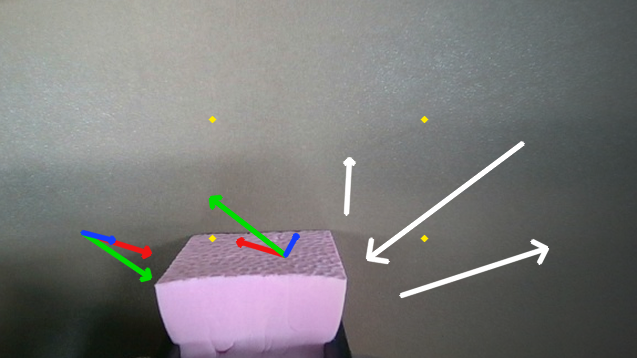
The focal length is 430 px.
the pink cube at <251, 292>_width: 5.8cm.
